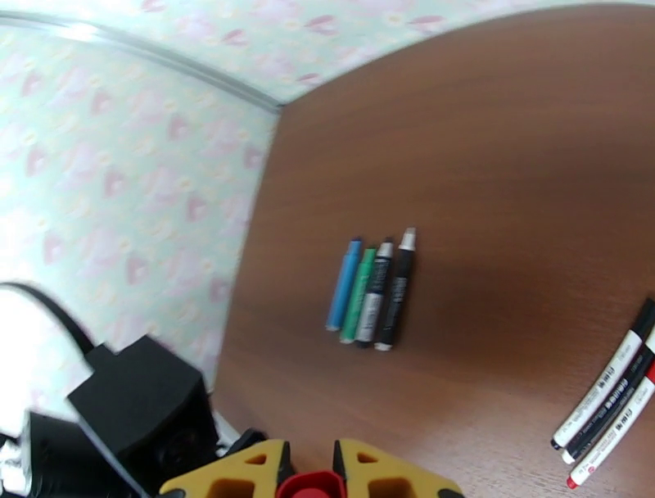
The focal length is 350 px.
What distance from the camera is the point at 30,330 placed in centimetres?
49.6

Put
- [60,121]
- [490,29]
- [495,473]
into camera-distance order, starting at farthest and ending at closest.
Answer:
[60,121]
[490,29]
[495,473]

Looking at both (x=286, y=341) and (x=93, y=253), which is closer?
(x=286, y=341)

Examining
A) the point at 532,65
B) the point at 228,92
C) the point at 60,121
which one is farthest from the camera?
the point at 228,92

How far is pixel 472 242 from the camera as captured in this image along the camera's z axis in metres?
0.32

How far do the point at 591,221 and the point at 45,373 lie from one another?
89.6 centimetres

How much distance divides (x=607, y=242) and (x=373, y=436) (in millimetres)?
317

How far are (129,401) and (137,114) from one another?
0.72m

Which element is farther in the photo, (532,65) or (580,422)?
(532,65)

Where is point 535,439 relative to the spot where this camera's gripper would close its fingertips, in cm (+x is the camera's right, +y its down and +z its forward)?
(18.3, 9.1, 13.3)

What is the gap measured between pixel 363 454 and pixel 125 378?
74 mm

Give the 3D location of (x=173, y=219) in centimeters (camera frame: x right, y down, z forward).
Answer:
(-30.8, -11.9, 68.1)

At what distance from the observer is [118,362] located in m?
0.10

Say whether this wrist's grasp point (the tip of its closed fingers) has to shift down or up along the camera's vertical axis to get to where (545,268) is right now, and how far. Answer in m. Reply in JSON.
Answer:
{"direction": "up", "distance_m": 0.055}

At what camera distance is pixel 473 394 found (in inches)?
11.17

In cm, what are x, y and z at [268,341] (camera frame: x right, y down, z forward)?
(-8.4, 11.0, 56.3)

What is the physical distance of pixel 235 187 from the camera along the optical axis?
0.76 meters

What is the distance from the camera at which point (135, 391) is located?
89 millimetres

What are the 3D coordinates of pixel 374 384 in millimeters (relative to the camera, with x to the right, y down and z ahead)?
(63, 124, 378)

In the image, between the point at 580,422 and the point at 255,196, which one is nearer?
the point at 580,422

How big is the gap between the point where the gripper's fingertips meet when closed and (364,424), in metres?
0.31

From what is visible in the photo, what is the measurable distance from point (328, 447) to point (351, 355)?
0.418 feet

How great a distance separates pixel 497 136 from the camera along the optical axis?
0.31m

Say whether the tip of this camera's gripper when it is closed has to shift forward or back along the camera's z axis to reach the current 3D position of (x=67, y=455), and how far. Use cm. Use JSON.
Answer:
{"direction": "forward", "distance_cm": 3.7}

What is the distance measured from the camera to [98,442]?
0.07 m

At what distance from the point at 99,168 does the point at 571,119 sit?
0.78 m

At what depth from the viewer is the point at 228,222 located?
0.76 meters
